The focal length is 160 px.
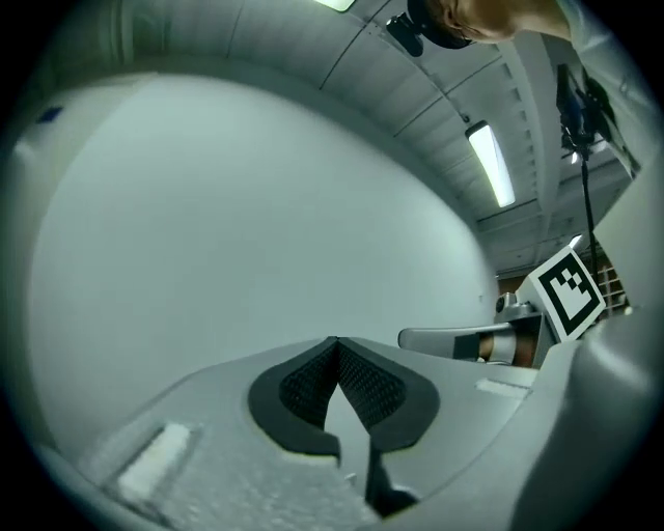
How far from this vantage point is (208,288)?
0.31 m

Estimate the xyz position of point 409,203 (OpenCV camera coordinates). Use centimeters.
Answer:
(45.3, -33.9, 85.3)

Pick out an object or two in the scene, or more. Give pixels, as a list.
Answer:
- ceiling light [490,164]

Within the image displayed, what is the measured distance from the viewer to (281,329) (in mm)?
380

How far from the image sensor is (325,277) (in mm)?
478

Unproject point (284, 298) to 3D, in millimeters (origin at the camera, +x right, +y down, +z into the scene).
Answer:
(-130, 102, 403)

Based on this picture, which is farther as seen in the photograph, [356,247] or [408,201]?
[408,201]

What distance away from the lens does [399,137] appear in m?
1.07

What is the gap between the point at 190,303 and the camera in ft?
0.94

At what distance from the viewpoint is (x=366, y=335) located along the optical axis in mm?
504

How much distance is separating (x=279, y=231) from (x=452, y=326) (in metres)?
1.14

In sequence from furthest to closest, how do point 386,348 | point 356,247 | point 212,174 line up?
point 356,247
point 212,174
point 386,348

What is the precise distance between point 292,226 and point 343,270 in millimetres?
217

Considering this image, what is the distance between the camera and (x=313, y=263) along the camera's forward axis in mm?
468

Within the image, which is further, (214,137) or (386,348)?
(214,137)

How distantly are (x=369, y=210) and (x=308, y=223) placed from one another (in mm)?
307

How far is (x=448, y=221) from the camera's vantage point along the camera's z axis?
116.7 cm

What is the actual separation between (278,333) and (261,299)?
100 mm
